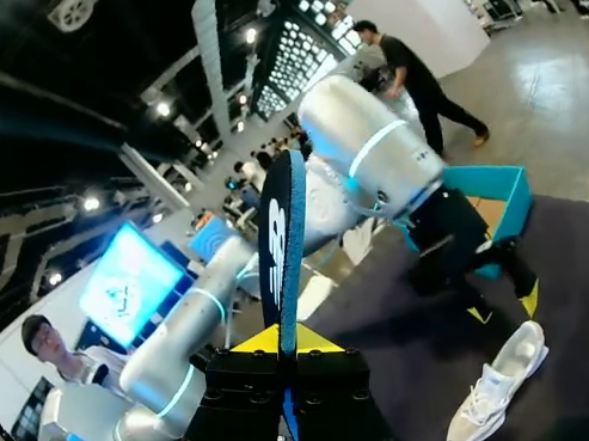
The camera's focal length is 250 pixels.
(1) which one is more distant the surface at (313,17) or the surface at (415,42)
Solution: The surface at (313,17)
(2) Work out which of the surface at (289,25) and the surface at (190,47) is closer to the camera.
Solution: The surface at (190,47)
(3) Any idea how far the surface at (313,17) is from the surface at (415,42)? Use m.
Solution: 3.23 m
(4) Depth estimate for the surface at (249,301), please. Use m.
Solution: 3.74 m
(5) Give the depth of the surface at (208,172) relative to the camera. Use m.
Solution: 7.43 m
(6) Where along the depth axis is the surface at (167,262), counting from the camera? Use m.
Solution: 1.79 m
